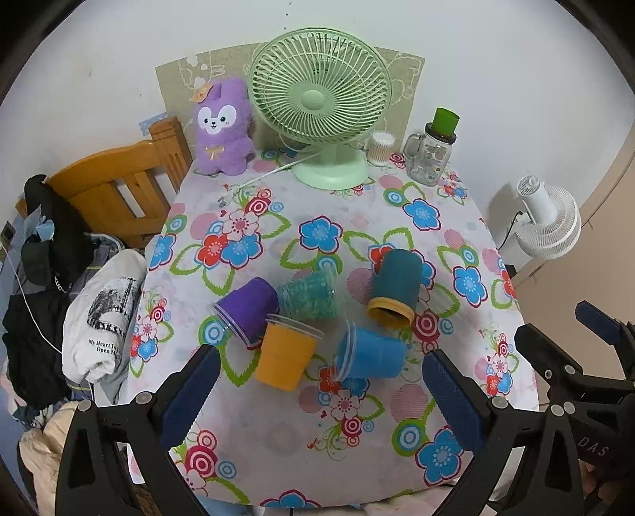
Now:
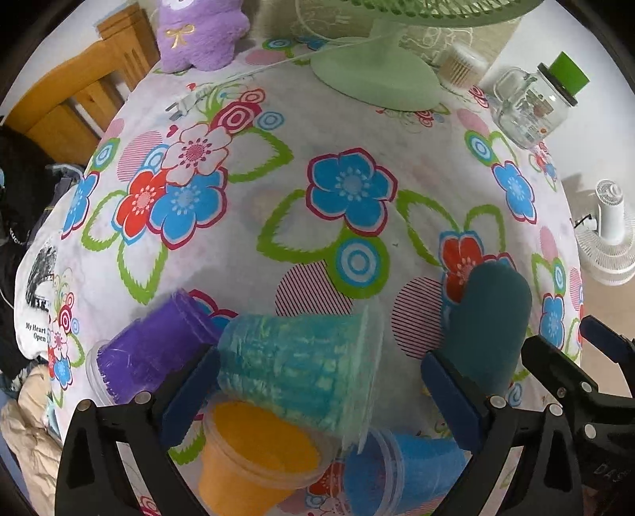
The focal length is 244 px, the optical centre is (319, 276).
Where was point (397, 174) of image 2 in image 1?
[342, 224]
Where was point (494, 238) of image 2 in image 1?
[404, 243]
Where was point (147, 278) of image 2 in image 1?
[223, 284]
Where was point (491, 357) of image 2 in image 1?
[392, 284]
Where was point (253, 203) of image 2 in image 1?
[275, 247]
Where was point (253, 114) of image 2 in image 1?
[267, 204]
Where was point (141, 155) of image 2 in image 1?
[206, 226]
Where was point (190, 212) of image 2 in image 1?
[244, 253]
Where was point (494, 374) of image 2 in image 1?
[397, 291]
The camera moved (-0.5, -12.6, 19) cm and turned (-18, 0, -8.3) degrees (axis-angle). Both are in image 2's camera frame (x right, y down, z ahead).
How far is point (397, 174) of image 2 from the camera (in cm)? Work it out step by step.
In image 1: (342, 224)
Lens distortion: too large to triangulate
Depth by eye ~ 19.8 cm
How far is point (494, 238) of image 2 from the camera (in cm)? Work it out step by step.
In image 1: (404, 243)
Lens distortion: too large to triangulate
Depth by eye ~ 19.7 cm
